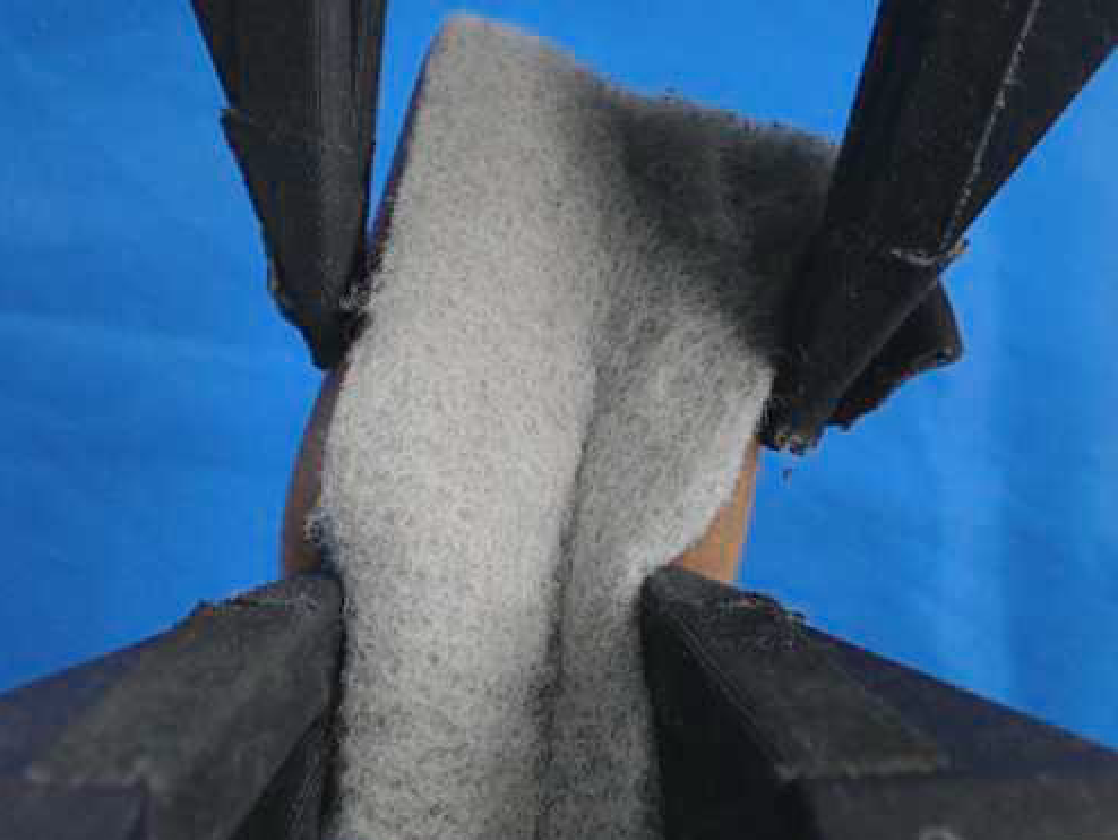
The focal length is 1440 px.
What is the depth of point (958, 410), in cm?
31.4
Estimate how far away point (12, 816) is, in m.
0.08
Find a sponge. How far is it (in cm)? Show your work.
Pixel: (560, 367)
Edges: (328, 436), (711, 517)
Size in the image = √((711 - 328)² + (517 - 436)²) = 391 px
Real size ≈ 4.0 cm
Distance = focal length · real size / size in the image = 1440 · 4.0 / 391 = 14.7 cm
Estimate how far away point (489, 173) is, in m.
0.16
